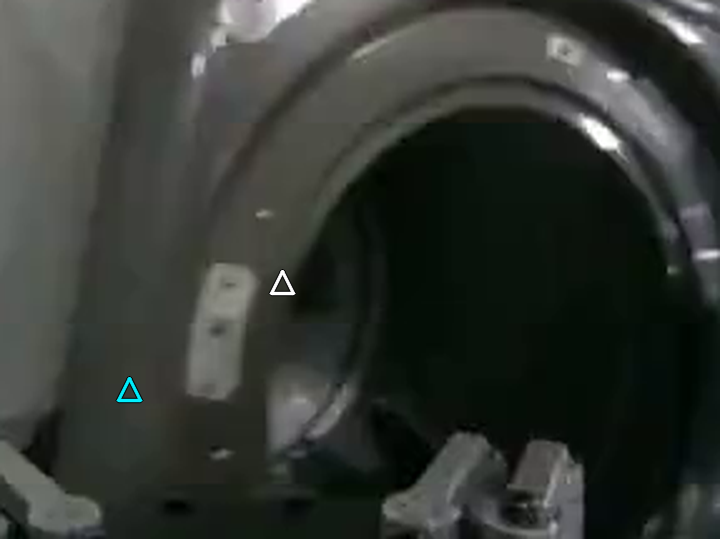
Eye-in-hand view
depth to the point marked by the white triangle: 499 millimeters
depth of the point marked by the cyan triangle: 459 millimeters
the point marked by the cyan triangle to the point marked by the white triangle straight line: 111 millimeters
